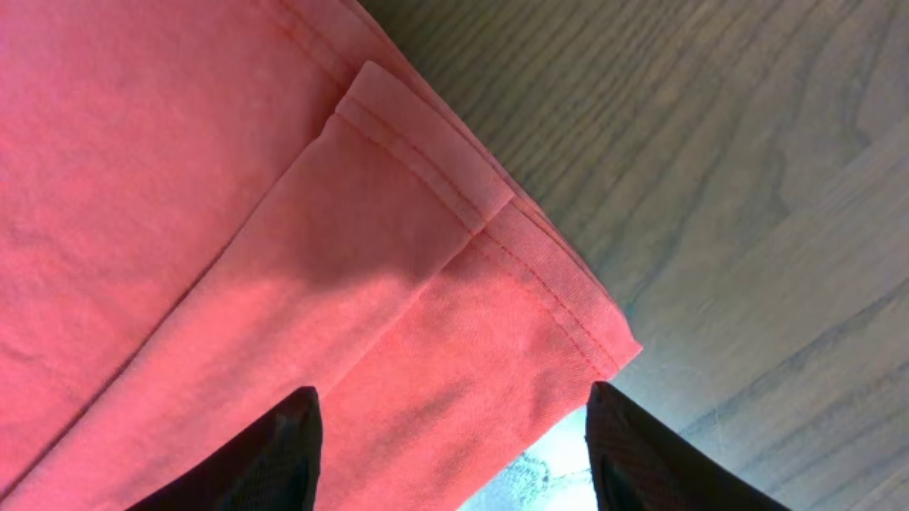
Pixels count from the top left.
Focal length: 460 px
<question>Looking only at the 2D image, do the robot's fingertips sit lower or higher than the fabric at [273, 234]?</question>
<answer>The robot's fingertips are lower in the 2D image.</answer>
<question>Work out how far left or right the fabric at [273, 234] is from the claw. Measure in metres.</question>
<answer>It's 0.059 m to the left.</answer>
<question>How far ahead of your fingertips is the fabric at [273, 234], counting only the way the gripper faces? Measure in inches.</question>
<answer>2.7 in in the pointing direction.</answer>
